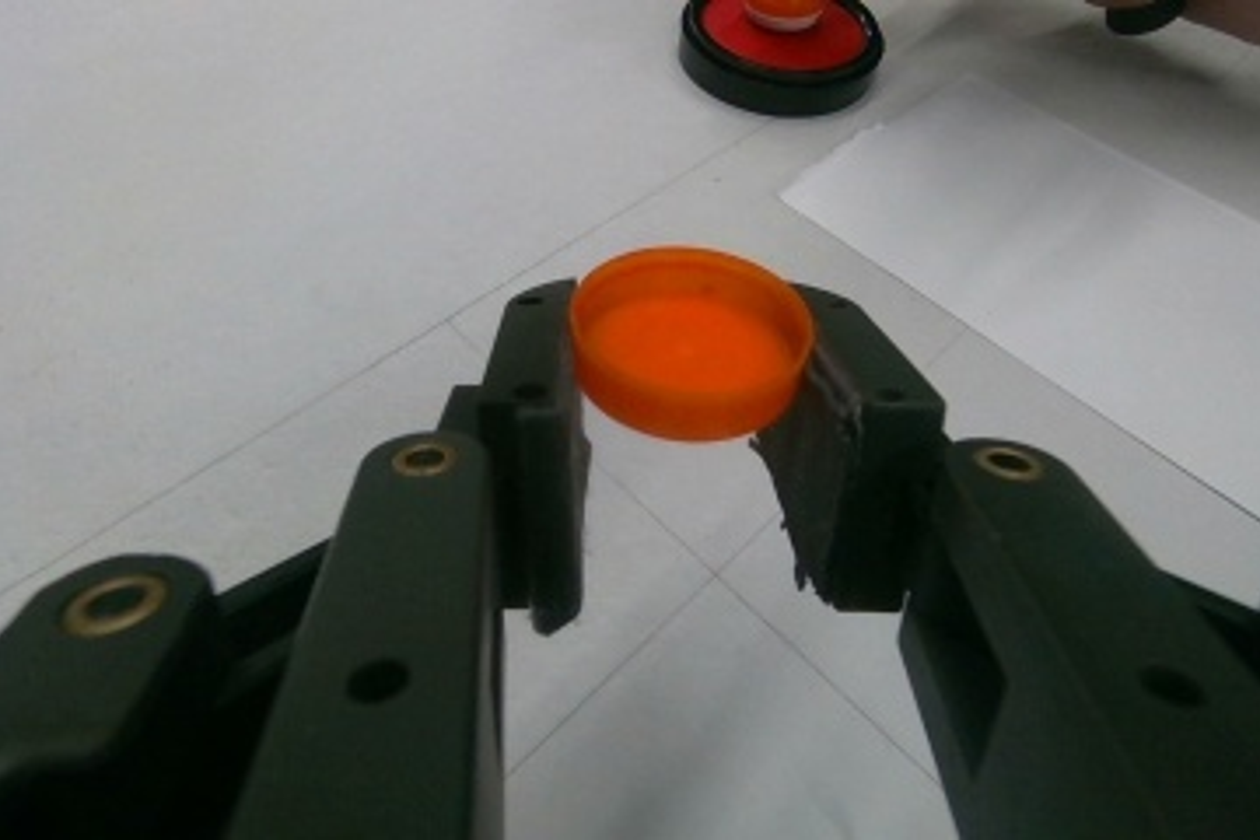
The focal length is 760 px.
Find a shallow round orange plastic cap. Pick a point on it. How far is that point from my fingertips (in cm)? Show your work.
Where the fingertips would meet: at (656, 387), depth ≈ 10.8 cm
Shallow round orange plastic cap: at (691, 323), depth ≈ 10.8 cm
Forward = object depth - fingertip depth = 10.8 - 10.8 = 0.0 cm
Right of the fingertips ≈ 0.5 cm
Down from the fingertips ≈ -0.9 cm
Straight-line distance = √(forward² + right² + down²) = √(0.0² + 0.5² + (-0.9)²) = 1.0 cm
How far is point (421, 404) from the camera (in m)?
0.18
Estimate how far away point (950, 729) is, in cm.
7.3
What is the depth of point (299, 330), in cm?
18.7
